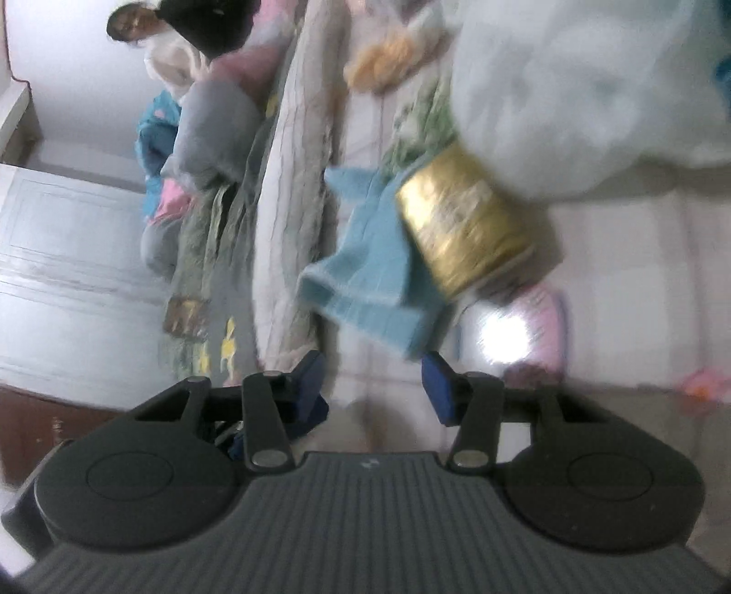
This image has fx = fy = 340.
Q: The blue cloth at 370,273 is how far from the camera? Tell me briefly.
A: Approximately 23.3 centimetres.
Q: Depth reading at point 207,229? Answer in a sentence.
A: Its depth is about 66.9 centimetres.
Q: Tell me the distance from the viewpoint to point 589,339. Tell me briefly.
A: About 14.3 centimetres.
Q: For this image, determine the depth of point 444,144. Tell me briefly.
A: Estimated at 20.2 centimetres.
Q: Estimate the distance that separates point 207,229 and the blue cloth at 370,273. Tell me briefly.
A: Straight line: 57.4 centimetres.
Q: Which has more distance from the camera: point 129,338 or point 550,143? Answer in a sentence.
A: Point 129,338 lies farther out.
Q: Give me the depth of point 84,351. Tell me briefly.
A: 190.8 centimetres.
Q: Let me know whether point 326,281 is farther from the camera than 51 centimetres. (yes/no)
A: No.
